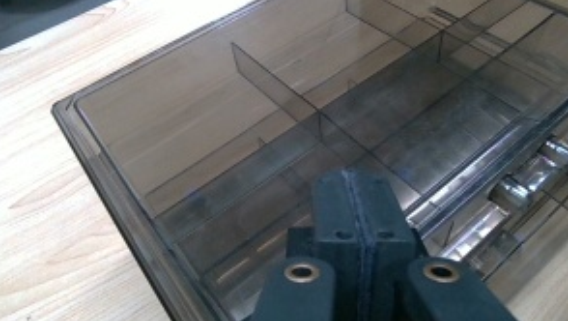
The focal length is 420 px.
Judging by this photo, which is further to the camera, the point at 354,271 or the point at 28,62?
the point at 28,62

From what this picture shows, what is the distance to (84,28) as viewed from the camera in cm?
38.7

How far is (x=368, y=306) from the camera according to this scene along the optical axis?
0.08 metres

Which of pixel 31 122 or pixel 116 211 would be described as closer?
pixel 116 211

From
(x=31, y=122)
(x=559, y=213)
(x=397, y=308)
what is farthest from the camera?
(x=31, y=122)

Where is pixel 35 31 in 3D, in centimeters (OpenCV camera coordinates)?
(-84.6, -43.7, 149.0)

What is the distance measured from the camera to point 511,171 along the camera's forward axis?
130 mm

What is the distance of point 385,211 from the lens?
3.41 inches

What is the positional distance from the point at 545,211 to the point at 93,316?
246mm

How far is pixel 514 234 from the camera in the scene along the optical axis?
212 mm

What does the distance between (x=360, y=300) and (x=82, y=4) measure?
1771 millimetres

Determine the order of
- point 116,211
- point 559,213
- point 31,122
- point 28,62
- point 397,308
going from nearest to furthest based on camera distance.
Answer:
point 397,308 < point 116,211 < point 559,213 < point 31,122 < point 28,62

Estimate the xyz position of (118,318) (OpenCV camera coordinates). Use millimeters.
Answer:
(-84, 80, 213)

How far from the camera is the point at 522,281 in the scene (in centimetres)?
19.8

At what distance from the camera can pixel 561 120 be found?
0.434 feet

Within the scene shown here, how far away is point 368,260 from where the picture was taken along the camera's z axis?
78mm

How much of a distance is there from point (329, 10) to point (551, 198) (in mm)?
158

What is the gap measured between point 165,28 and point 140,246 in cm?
29.5

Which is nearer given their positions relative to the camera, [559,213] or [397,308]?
[397,308]

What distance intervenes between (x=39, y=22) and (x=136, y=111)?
1.65 m

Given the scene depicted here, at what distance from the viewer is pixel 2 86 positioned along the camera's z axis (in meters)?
0.35

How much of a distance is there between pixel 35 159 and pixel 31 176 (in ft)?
0.05

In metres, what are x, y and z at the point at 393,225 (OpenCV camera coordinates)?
(0.022, 0.013, 0.082)
